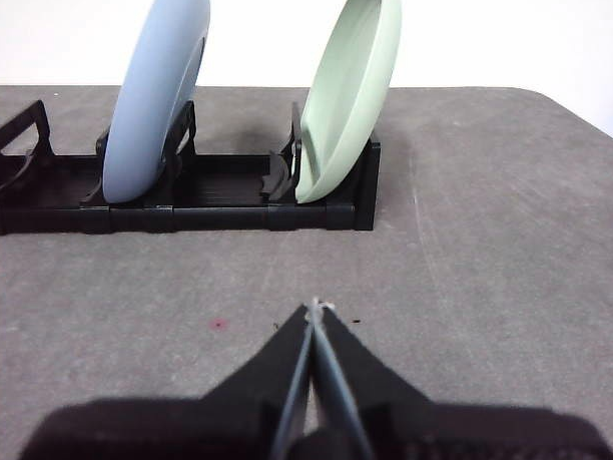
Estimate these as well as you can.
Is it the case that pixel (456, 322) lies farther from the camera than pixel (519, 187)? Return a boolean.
False

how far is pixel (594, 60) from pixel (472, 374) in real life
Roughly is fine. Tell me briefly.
Approximately 68 cm.

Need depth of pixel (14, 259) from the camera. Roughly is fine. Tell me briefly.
Around 35 cm.

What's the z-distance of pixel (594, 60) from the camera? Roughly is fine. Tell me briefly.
It's 72 cm away.

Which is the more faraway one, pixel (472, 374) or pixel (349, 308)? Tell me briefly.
Farther: pixel (349, 308)

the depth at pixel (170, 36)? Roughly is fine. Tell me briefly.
I'd say 29 cm.

